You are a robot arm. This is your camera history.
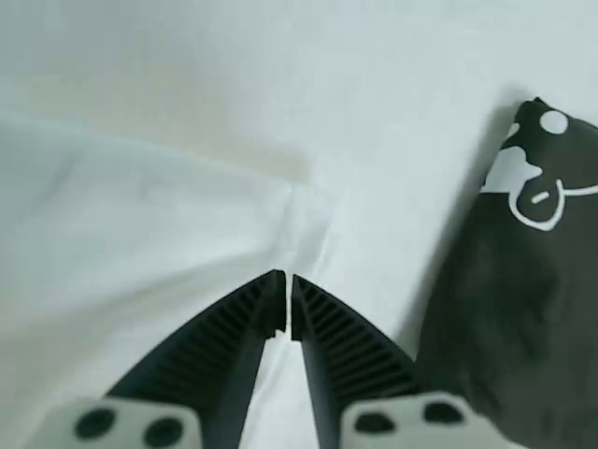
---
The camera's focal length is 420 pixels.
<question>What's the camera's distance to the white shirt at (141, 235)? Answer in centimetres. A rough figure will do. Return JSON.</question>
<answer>{"value_cm": 18}</answer>
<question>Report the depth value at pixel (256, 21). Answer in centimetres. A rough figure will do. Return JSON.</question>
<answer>{"value_cm": 18}</answer>
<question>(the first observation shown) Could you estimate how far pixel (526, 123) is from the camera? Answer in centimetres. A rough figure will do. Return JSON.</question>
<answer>{"value_cm": 18}</answer>
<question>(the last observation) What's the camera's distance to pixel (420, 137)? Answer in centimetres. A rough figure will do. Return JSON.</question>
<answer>{"value_cm": 19}</answer>
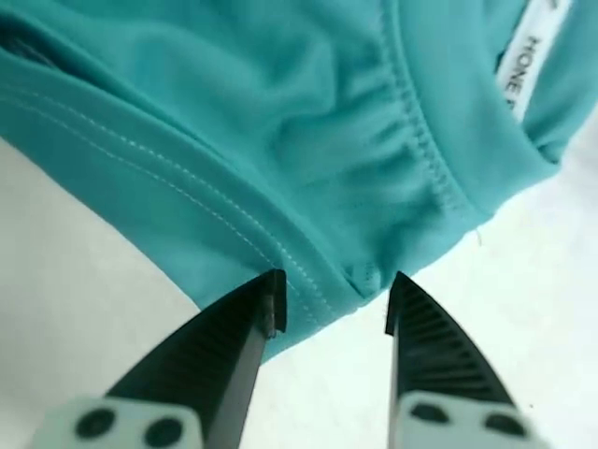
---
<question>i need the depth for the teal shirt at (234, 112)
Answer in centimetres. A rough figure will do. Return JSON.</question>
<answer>{"value_cm": 12}</answer>
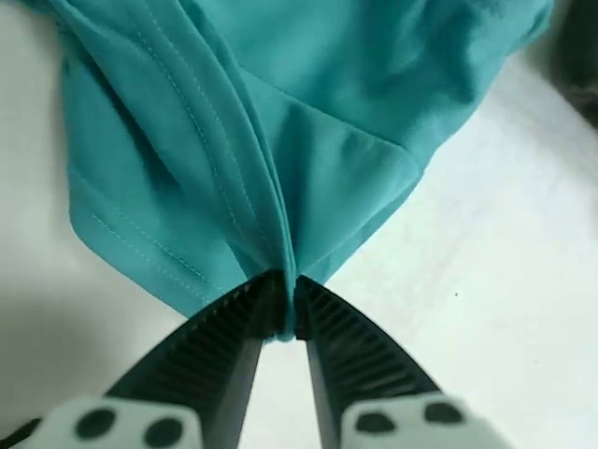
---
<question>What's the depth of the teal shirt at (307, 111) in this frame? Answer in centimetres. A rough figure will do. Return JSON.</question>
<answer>{"value_cm": 15}</answer>
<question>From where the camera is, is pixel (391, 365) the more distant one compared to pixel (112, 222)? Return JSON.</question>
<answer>{"value": false}</answer>
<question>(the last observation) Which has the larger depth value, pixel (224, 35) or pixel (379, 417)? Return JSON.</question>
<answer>{"value": "pixel (224, 35)"}</answer>
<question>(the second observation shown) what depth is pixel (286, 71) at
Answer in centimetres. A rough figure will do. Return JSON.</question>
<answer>{"value_cm": 11}</answer>
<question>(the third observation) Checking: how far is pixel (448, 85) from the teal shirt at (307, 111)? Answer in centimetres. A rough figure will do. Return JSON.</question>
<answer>{"value_cm": 5}</answer>
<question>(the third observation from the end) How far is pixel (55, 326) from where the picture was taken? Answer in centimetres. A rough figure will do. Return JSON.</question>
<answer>{"value_cm": 19}</answer>
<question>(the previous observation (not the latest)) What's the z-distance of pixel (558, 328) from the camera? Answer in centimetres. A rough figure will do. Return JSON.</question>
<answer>{"value_cm": 14}</answer>
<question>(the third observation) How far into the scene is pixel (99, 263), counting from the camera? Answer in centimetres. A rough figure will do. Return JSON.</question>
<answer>{"value_cm": 16}</answer>
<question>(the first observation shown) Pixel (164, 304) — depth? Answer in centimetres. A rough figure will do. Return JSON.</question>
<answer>{"value_cm": 19}</answer>
